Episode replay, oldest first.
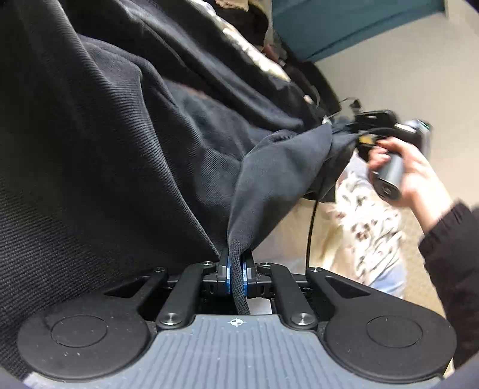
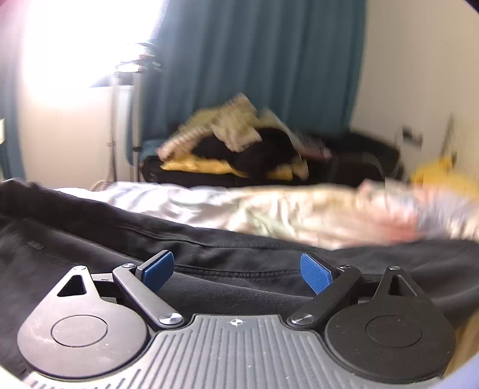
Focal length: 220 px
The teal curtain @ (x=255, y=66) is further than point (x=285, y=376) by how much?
1227 mm
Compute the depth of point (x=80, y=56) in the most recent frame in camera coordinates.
1024 mm
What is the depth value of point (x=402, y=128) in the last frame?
1171 mm
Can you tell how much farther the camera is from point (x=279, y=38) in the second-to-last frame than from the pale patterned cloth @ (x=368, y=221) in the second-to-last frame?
723 mm
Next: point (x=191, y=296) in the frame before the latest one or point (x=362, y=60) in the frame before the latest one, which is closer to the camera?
point (x=191, y=296) in the frame before the latest one
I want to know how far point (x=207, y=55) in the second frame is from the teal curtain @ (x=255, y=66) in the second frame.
317 mm
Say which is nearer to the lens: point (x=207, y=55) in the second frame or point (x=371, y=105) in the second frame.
point (x=207, y=55) in the second frame
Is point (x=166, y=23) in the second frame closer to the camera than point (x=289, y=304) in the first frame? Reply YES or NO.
NO
